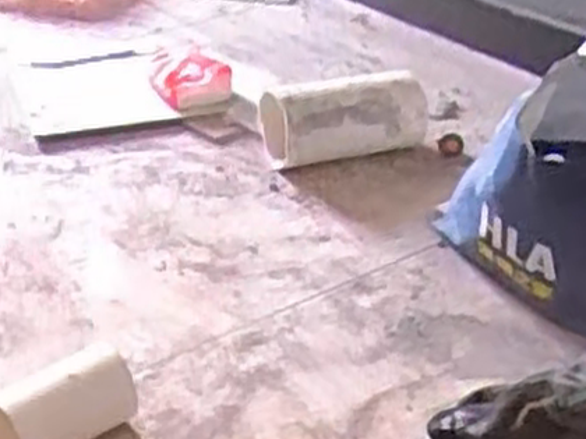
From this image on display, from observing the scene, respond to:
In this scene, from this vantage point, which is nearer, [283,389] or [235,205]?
[283,389]

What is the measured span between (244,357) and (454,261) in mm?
265

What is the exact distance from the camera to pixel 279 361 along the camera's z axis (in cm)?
103.3

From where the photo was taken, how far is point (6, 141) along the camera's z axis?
1.393 metres

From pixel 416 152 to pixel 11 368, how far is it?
1.826 feet

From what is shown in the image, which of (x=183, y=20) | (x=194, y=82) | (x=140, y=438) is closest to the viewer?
(x=140, y=438)

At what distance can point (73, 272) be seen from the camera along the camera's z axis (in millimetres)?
1161

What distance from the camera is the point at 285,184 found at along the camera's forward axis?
1.285 m

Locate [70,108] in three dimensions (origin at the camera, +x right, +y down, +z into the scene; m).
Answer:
(-0.294, -0.147, 1.373)

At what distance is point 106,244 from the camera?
1201 millimetres

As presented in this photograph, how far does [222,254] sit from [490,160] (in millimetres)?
314

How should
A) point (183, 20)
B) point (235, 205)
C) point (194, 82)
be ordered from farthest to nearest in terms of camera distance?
point (183, 20), point (194, 82), point (235, 205)

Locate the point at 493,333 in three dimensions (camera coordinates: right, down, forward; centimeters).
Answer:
(19.9, 11.4, 108.2)

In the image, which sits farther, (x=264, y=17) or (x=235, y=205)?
(x=264, y=17)

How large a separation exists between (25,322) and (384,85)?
498 mm

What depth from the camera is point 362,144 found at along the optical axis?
1276mm

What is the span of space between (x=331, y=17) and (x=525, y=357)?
29.75 inches

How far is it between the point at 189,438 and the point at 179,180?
0.423 meters

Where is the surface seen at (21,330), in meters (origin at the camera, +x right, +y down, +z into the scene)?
(-0.281, 0.116, 1.082)

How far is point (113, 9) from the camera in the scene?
1659 mm

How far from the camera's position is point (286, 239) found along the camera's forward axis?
1.198 meters

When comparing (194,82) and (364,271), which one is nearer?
(364,271)

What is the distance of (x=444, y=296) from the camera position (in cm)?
111.8
